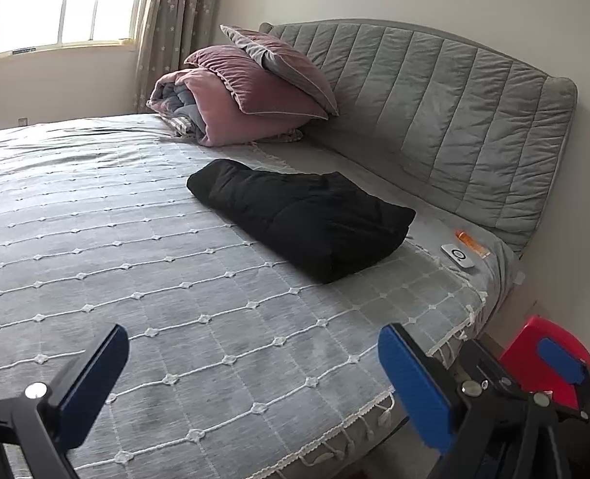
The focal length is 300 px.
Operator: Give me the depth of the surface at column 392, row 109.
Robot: About 102.2 cm.
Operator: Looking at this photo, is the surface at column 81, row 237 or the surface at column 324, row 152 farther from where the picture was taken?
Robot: The surface at column 324, row 152.
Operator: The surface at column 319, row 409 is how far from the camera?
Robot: About 28.9 cm.
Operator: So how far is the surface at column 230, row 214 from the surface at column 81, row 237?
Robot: About 29.5 cm.
